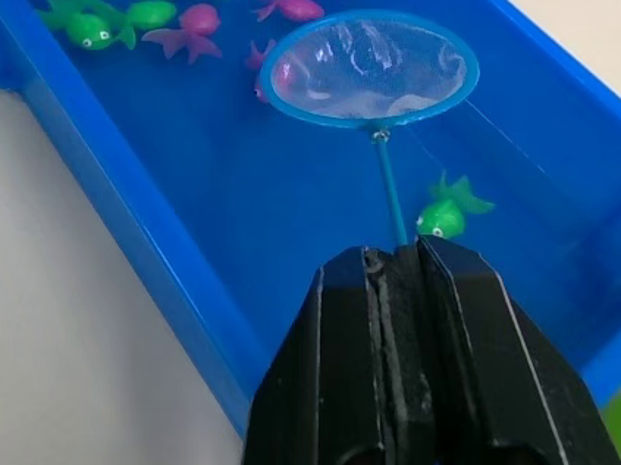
Relative to the camera, the green fish at (x=449, y=210) sits at a depth of 24.9 cm.
Taking depth into account, the surface at (x=433, y=71) and the green fish at (x=449, y=210) are 6.9 cm apart.
For the surface at (x=118, y=436) versus the surface at (x=564, y=97), closer to the camera is the surface at (x=118, y=436).
